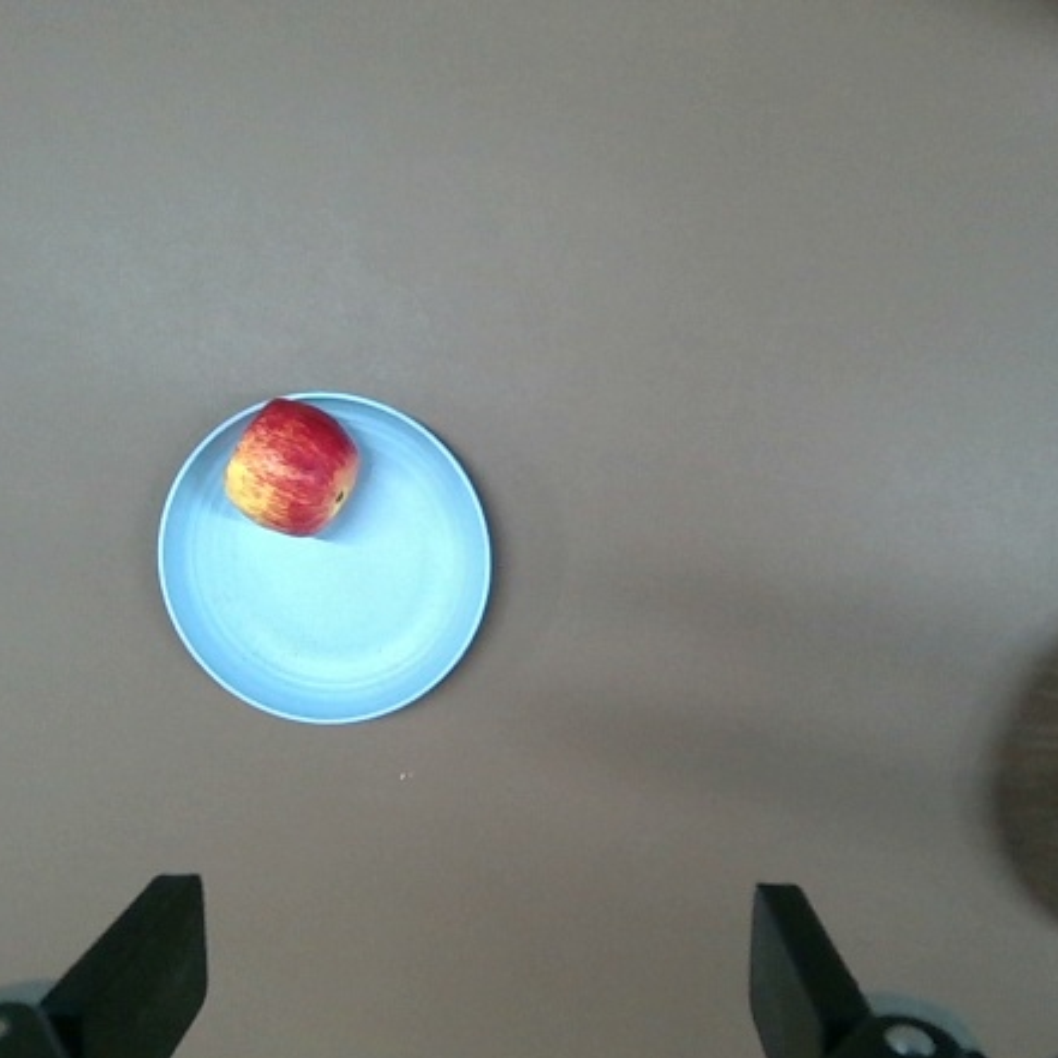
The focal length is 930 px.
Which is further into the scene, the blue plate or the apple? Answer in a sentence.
Of the blue plate and the apple, the more remote from the camera is the blue plate.
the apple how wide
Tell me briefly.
The apple has a width of 65 mm.
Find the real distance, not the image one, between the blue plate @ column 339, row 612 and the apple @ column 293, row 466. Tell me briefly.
Straight-line distance, the blue plate to the apple: 112 mm.
